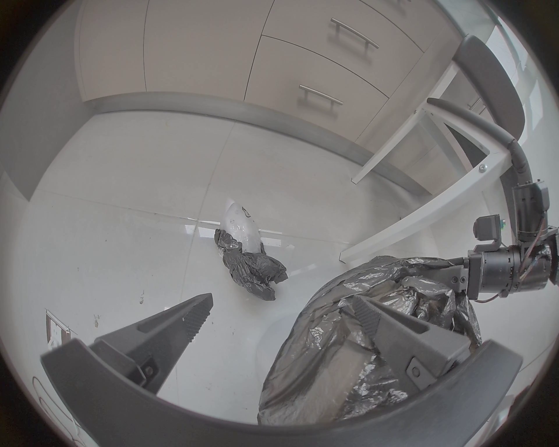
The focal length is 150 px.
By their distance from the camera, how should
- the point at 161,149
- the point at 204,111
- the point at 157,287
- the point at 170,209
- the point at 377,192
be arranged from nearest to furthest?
the point at 157,287
the point at 170,209
the point at 161,149
the point at 204,111
the point at 377,192

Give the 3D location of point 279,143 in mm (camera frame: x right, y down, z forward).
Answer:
(0, -311, 539)

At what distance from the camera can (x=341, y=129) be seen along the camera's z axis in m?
0.494

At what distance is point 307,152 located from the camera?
57.5 cm

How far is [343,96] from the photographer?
0.380m

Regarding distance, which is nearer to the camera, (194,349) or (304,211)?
(194,349)

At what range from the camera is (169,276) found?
0.244 meters

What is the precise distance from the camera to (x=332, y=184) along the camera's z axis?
0.529 m

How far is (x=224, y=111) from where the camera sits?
0.484 metres

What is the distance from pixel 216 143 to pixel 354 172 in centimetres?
59.1

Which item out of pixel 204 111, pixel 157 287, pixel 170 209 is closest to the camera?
pixel 157 287

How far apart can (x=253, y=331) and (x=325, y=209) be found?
38.1 cm

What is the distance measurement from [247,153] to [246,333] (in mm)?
487

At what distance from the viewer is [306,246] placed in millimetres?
376

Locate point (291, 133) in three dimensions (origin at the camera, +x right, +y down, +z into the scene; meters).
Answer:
(0.049, -0.386, 0.582)

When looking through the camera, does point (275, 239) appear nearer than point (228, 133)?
Yes

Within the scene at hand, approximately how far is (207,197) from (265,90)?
0.385 meters

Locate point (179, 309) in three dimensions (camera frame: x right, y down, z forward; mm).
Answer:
(-53, 46, 65)

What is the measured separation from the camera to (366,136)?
504 mm

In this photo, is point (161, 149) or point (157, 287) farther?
point (161, 149)

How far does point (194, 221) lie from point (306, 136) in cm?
55.5

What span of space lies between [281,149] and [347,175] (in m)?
0.303

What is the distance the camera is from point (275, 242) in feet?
1.161
